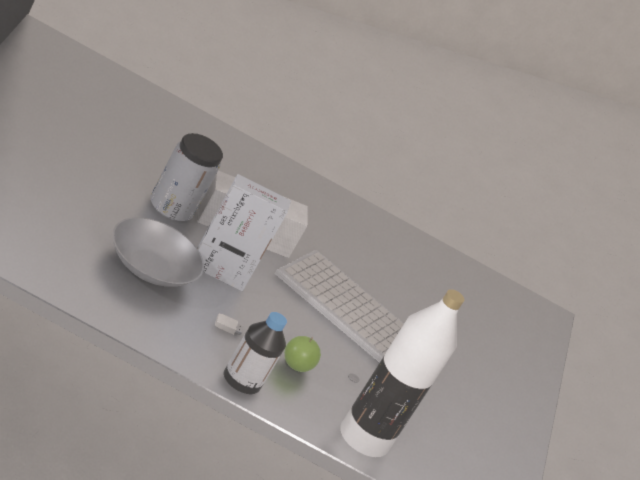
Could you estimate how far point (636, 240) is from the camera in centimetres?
561.1

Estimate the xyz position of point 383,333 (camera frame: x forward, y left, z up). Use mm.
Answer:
(3459, -109, -161)

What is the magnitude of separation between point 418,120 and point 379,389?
8.216 feet

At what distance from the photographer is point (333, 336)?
3414 mm

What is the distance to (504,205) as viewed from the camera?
5.419 meters

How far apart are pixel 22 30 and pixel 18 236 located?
2.077ft

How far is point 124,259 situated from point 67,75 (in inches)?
22.14

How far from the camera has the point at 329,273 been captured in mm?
3529

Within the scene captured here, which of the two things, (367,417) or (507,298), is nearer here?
(367,417)

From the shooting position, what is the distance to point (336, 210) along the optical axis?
3.739 meters

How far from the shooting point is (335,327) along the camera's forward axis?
3.438 meters

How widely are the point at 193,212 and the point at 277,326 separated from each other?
42.0 cm

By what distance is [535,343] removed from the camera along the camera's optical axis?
12.121 feet

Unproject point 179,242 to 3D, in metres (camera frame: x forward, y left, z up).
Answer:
(3.373, 0.235, -0.004)

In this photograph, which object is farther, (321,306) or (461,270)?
(461,270)

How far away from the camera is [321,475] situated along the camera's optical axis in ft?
13.625

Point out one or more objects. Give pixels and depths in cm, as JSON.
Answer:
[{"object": "jar", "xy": [186, 177], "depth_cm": 341.2}, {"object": "bottle", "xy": [256, 354], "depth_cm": 313.6}]

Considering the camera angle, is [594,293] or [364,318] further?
[594,293]
